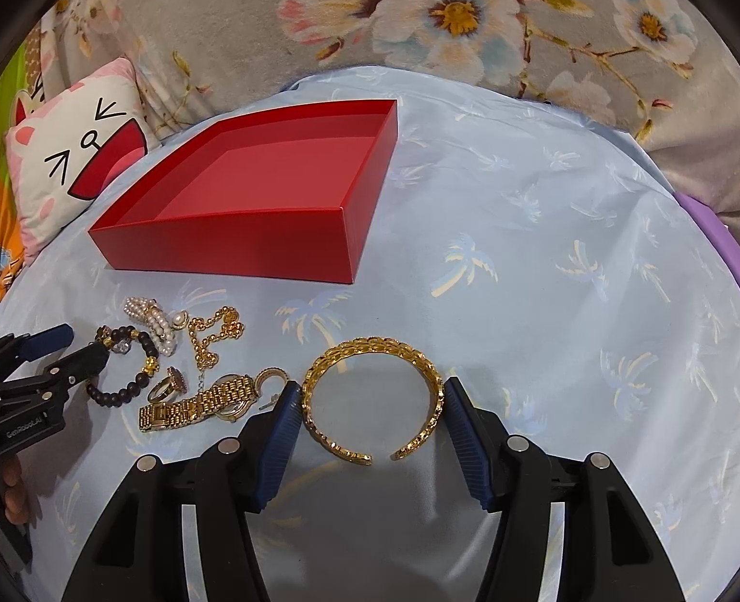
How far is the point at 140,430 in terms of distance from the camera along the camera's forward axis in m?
0.108

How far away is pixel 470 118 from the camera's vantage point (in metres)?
0.287

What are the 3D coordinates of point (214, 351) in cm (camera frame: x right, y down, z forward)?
(-8.3, 2.6, 14.2)

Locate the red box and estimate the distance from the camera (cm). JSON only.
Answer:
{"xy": [256, 197], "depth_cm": 24.1}

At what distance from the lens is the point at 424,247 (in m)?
0.183

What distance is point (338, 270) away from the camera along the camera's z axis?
15.9 centimetres

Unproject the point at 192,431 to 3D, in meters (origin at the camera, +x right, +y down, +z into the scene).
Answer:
(-0.084, 0.060, 0.112)

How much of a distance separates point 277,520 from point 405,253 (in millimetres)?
158

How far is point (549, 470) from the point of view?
0.059m

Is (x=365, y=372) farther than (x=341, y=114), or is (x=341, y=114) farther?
(x=341, y=114)

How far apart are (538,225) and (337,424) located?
19.8cm

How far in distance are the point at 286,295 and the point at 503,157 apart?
25.7 cm

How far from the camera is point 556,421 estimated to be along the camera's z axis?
0.346 ft

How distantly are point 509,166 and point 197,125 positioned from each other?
0.536 m

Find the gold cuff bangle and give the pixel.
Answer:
[371,399]

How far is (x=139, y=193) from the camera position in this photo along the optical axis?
8.53 inches

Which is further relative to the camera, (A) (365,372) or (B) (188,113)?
(B) (188,113)

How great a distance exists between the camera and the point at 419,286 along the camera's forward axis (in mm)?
162

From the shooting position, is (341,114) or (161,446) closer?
(161,446)
